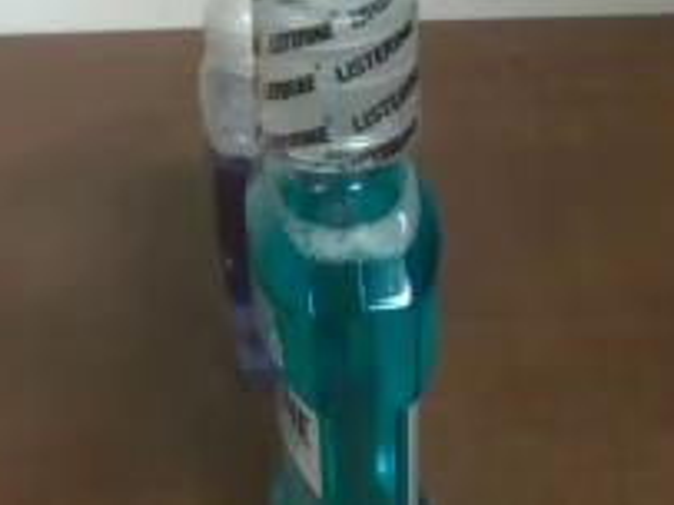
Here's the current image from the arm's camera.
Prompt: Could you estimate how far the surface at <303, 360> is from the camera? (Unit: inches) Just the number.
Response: 8.5

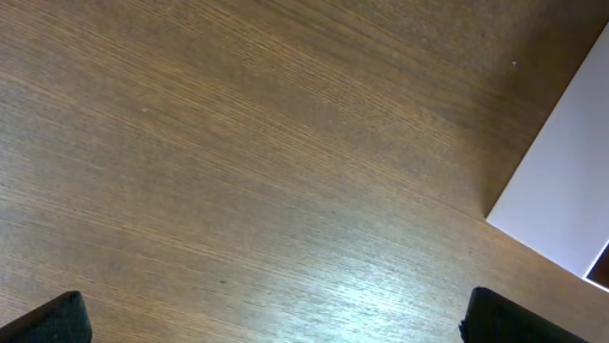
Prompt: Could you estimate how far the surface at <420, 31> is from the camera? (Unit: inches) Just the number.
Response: 11.1

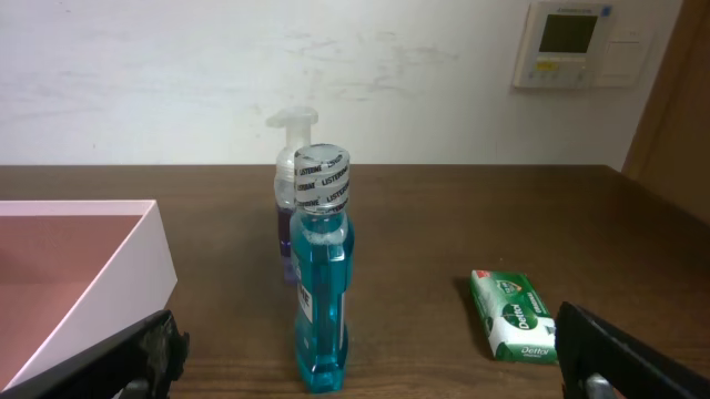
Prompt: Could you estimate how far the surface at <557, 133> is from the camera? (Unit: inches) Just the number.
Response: 26.0

